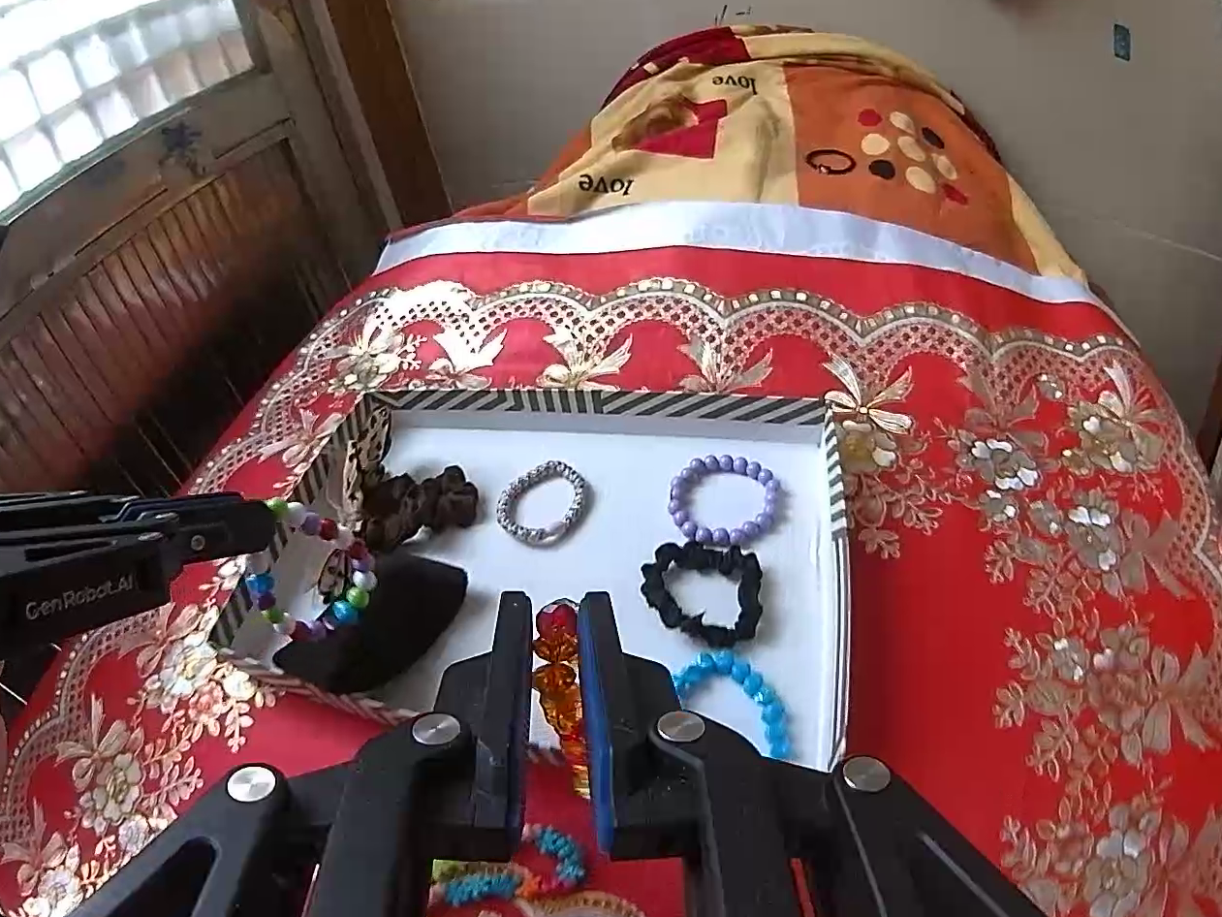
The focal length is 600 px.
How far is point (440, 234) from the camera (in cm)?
58.0
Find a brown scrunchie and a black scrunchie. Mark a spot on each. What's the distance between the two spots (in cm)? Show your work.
Brown scrunchie: pixel (403, 505), depth ≈ 36.2 cm
Black scrunchie: pixel (694, 557), depth ≈ 30.9 cm
Difference across the image ≈ 16.8 cm
Depth difference = 36.2 - 30.9 = 5.3 cm
Total distance = sqrt(difference across the image^2 + depth difference^2) = sqrt(16.8^2 + 5.3^2) = 17.6 cm
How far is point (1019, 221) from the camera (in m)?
0.411
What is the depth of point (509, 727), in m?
0.077
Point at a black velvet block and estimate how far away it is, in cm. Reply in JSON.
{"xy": [415, 601], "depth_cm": 30.1}
